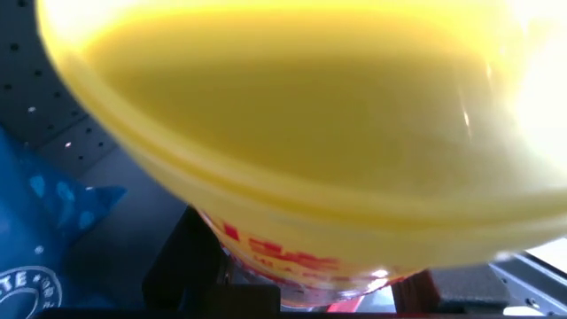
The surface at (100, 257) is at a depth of 27.1 cm.
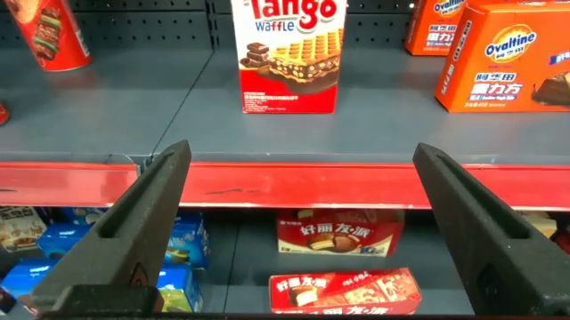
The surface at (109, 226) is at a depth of 7.8 cm.
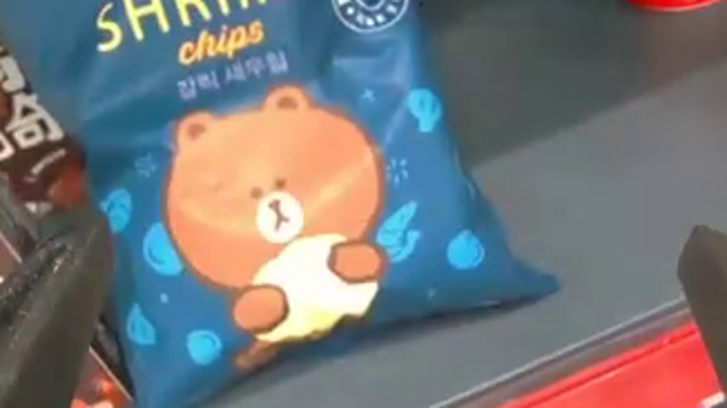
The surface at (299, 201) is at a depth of 28.3 cm.
